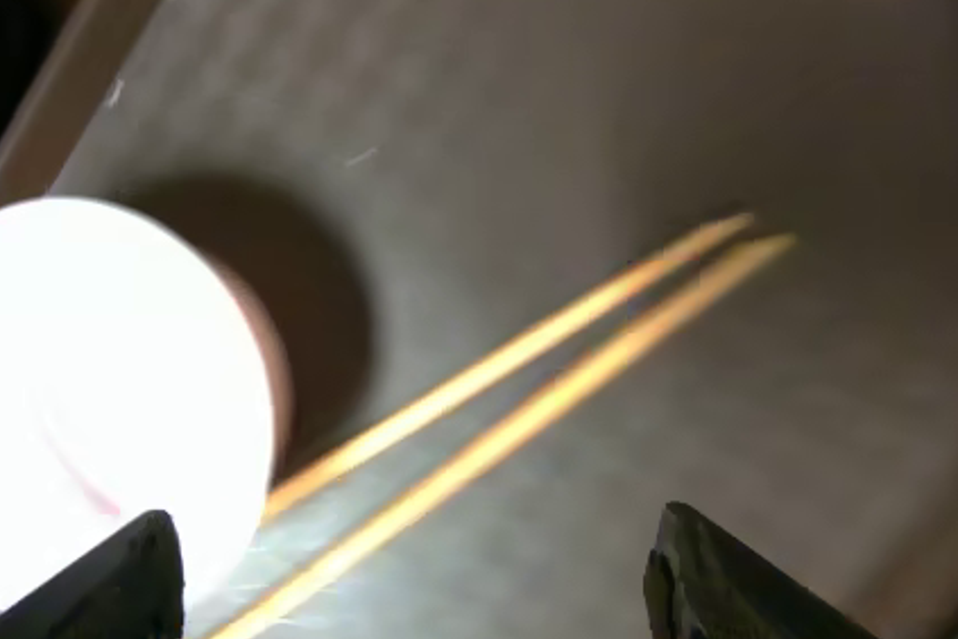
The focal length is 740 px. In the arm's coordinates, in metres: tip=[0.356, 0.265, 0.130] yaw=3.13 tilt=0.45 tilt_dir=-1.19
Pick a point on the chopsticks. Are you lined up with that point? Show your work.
Chopsticks: at (533, 343)
Where the gripper would land: (485, 408)
Offset right in the image ≈ 0.015 m
Offset up in the image ≈ 0.021 m
Image right, in the arm's axes = (cos(yaw), sin(yaw)) = (cos(3.13), sin(3.13)) = (-1.000, 0.012)
Image up, in the arm's axes = (-sin(yaw), cos(yaw)) = (-0.012, -1.000)
Move = offset right × image right + offset up × image up = 0.015 × (-1.000, 0.012) + 0.021 × (-0.012, -1.000) = (-0.015, -0.021) m
Target = tip + move = (0.356, 0.265) + (-0.015, -0.021) = (0.341, 0.244) m
Length of the move = √((-0.015)² + (-0.021)²) = 0.026 m
Lined up (within 0.02 m)? 0.026 ≥ 0.02, so no
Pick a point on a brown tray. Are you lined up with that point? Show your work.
Brown tray: at (637, 103)
Where the gripper would land: (485, 408)
Offset right in the image ≈ 0.045 m
Offset up in the image ≈ 0.093 m
Image right, in the arm's axes = (cos(yaw), sin(yaw)) = (cos(3.13), sin(3.13)) = (-1.000, 0.012)
Image up, in the arm's axes = (-sin(yaw), cos(yaw)) = (-0.012, -1.000)
Move = offset right × image right + offset up × image up = 0.045 × (-1.000, 0.012) + 0.093 × (-0.012, -1.000) = (-0.046, -0.092) m
Target = tip + move = (0.356, 0.265) + (-0.046, -0.092) = (0.310, 0.173) m
Length of the move = √((-0.046)² + (-0.092)²) = 0.103 m
Lined up (within 0.02 m)? 0.103 ≥ 0.02, so no
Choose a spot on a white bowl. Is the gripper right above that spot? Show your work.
White bowl: at (71, 397)
Where the gripper would land: (485, 408)
Offset right in the image ≈ -0.142 m
Offset up in the image ≈ 0.000 m
Image right, in the arm's axes = (cos(yaw), sin(yaw)) = (cos(3.13), sin(3.13)) = (-1.000, 0.012)
Image up, in the arm's axes = (-sin(yaw), cos(yaw)) = (-0.012, -1.000)
Move = offset right × image right + offset up × image up = -0.142 × (-1.000, 0.012) + 0.000 × (-0.012, -1.000) = (0.142, -0.002) m
Target = tip + move = (0.356, 0.265) + (0.142, -0.002) = (0.498, 0.263) m
Length of the move = √(0.142² + (-0.002)²) = 0.142 m
Lined up (within 0.02 m)? 0.142 ≥ 0.02, so no
